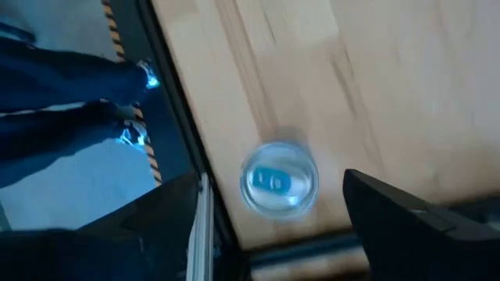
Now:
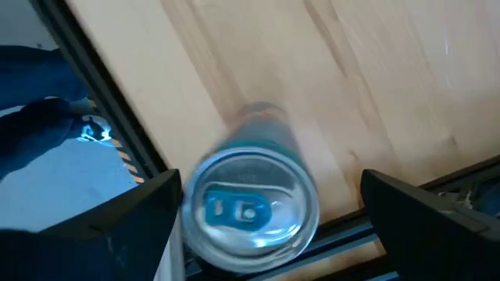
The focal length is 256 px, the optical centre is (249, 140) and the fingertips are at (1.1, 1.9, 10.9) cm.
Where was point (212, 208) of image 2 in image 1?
[256, 177]
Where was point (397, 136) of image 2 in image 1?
[393, 169]
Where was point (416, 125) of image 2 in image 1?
[408, 162]
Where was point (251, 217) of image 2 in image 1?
[278, 186]
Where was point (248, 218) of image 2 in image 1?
[276, 187]
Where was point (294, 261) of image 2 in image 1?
[297, 257]
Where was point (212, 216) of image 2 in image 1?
[257, 181]
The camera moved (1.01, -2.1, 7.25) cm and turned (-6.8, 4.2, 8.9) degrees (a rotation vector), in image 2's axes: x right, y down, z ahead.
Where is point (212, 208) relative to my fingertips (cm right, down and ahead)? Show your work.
Same point in image 1: (256, 177)
Lens distortion: small
With the camera's turn undone = (256, 177) rotated by (6.8, -4.2, -8.9) degrees = (241, 146)
Shift in y = 146 - 208 = -62 px
Pixels from centre = 146 - 140 = 6 px
Depth = (focal length * move down - pixels from centre * move ahead) / shift = (256 * (-2.1) - 6 * 7.25) / (-62) = (-537.6 - 43.5) / (-62) = -581.1 / (-62) = 9.4 cm
Right of the camera = (x - centre x) * depth / focal length = (212 - 249) * 9.4 / 256 = -1.4 cm
Down from the camera = (y - centre y) * depth / focal length = (208 - 140) * 9.4 / 256 = 2.5 cm
Offset = (right, down, depth) - fingertips = (-1.4, 2.5, 9.4) - (1.1, 1.9, 10.9) = (-2.5, 0.6, -1.5) cm
If I closed now, would that point be between the fingertips? maybe
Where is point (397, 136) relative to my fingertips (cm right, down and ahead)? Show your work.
Same point in image 1: (393, 169)
Lens distortion: small
With the camera's turn undone = (393, 169) rotated by (6.8, -4.2, -8.9) degrees = (369, 118)
Shift in x = 369 - 397 = -28 px
Pixels from centre = 369 - 249 = 120 px
Depth = (focal length * move right - pixels from centre * move ahead) / shift = (256 * 1.01 - 120 * 7.25) / (-28) = (258.56 - 870) / (-28) = -611.44 / (-28) = 21.8 cm
Right of the camera = (x - centre x) * depth / focal length = (397 - 249) * 21.8 / 256 = 12.6 cm
Down from the camera = (y - centre y) * depth / focal length = (136 - 140) * 21.8 / 256 = -0.3 cm
Offset = (right, down, depth) - fingertips = (12.6, -0.3, 21.8) - (1.1, 1.9, 10.9) = (11.5, -2.2, 10.9) cm
If I closed now, would that point be between the fingertips? no
